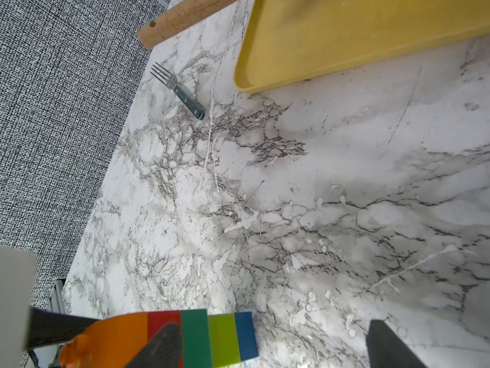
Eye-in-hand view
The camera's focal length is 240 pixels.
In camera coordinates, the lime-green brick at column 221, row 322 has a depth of 17.7 centimeters.
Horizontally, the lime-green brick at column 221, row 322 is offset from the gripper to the left.
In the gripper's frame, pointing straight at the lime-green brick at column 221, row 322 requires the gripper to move down.
